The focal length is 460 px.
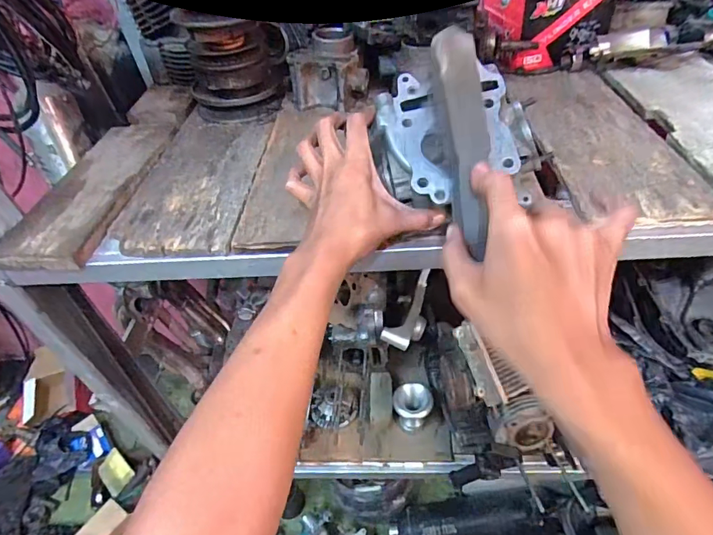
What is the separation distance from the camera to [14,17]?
513 millimetres

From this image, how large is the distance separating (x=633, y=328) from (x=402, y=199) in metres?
0.74

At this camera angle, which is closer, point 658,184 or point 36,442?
point 658,184

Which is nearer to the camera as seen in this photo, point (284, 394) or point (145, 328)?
point (284, 394)

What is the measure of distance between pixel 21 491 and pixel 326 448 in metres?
1.07

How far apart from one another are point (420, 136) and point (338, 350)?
0.60m

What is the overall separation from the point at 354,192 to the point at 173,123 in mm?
458

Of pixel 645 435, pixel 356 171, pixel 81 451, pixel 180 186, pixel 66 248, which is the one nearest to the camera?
pixel 645 435

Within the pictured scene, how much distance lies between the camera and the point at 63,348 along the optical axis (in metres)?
0.63

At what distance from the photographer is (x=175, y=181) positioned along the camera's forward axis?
1.944ft

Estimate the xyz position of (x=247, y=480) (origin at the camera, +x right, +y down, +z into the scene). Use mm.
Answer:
(-62, 122, 261)

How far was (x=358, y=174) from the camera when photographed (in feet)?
1.30

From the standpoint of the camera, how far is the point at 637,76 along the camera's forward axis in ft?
2.33

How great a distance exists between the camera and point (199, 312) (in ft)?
3.59

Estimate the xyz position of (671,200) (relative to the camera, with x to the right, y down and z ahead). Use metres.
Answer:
(0.333, -0.070, 0.482)

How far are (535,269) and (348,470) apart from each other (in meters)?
0.78

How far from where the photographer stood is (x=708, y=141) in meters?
0.56

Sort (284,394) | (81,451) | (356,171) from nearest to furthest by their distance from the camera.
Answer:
(284,394)
(356,171)
(81,451)

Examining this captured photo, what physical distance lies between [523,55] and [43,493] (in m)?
1.68

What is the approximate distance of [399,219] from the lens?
1.337 feet

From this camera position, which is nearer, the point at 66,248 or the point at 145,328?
the point at 66,248

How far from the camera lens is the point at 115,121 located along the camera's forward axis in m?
0.88

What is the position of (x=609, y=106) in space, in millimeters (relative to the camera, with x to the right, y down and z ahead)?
(359, -229, 647)
